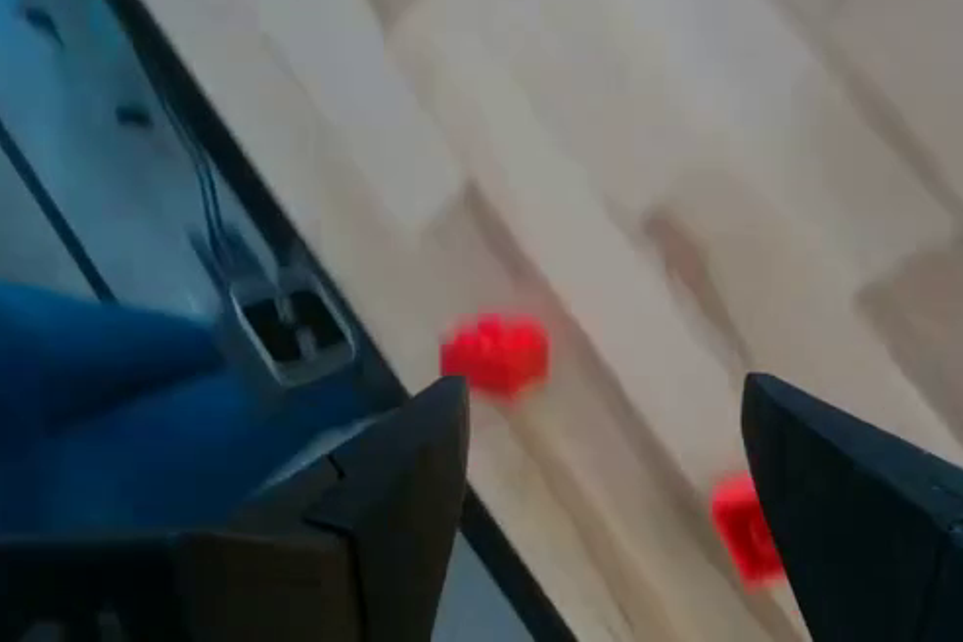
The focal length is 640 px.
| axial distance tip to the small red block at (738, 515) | 8.4 cm |
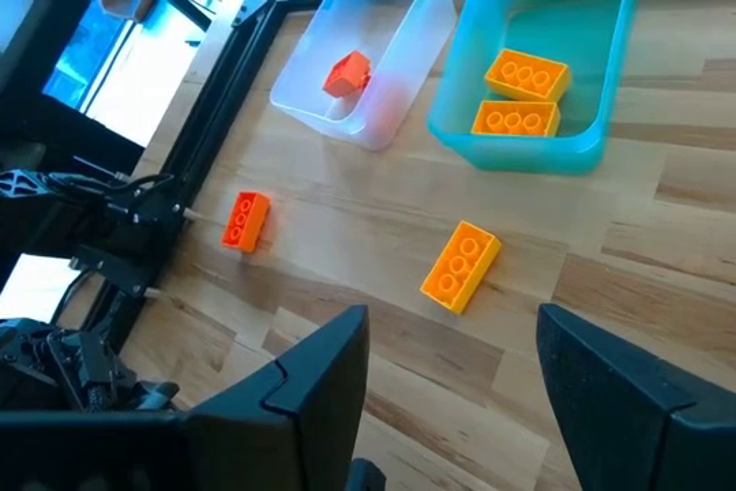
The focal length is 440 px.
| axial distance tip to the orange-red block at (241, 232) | 35.2 cm |
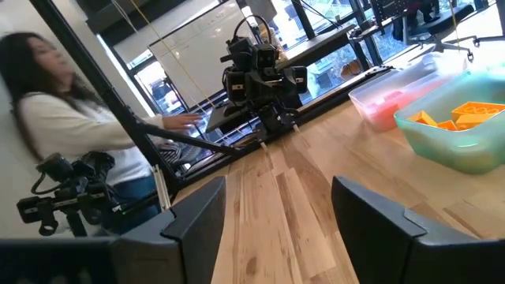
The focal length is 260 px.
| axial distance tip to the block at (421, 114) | 25.7 cm |
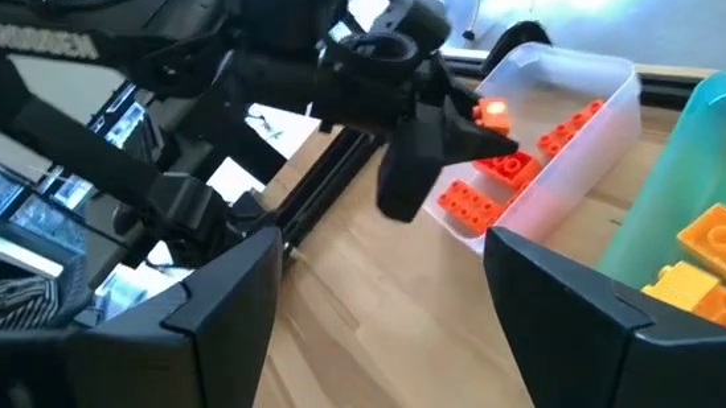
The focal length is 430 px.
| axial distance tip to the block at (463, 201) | 27.2 cm |
